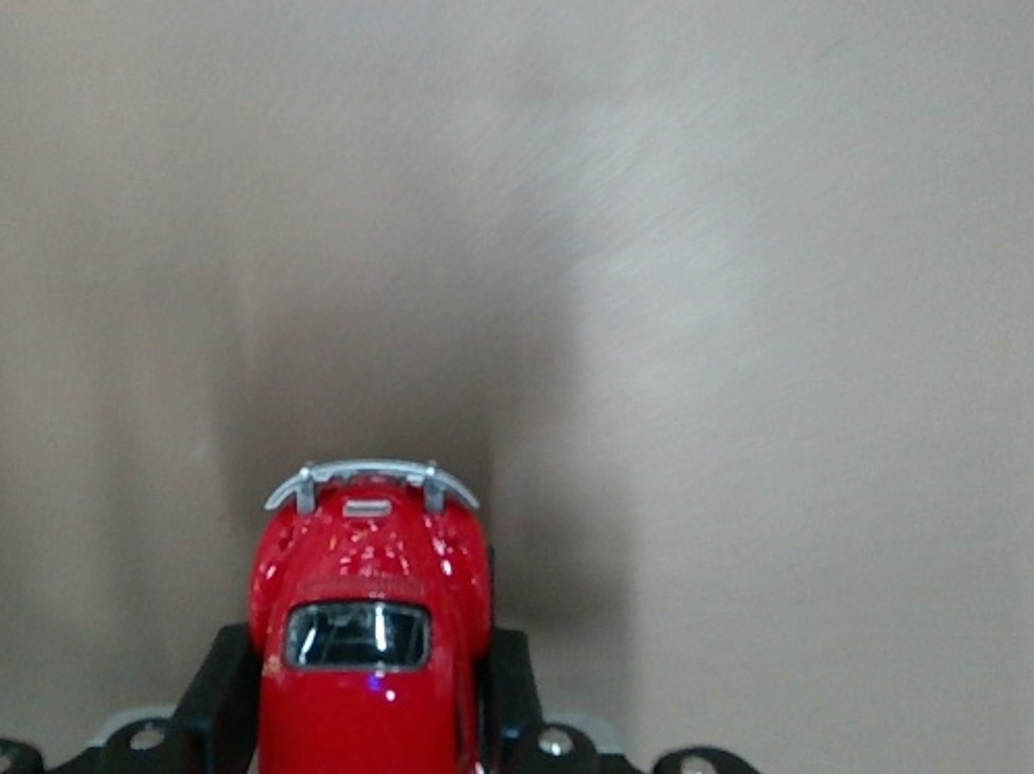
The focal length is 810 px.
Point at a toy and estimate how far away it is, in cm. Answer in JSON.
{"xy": [368, 681], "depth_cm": 13.0}
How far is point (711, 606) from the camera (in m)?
0.179
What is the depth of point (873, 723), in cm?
18.1
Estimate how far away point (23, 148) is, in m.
0.174
